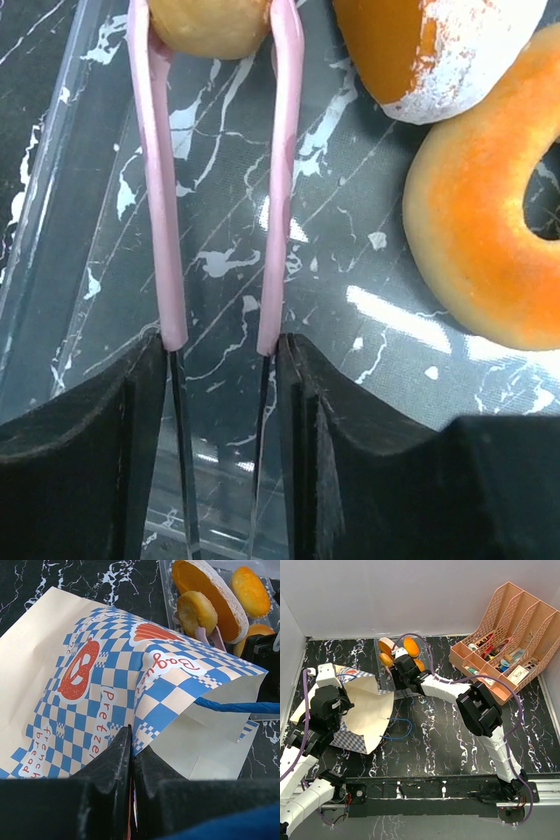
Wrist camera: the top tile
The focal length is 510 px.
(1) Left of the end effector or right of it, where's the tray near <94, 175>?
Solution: I'd say left.
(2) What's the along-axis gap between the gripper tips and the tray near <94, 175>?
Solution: Looks like 6.6 centimetres.
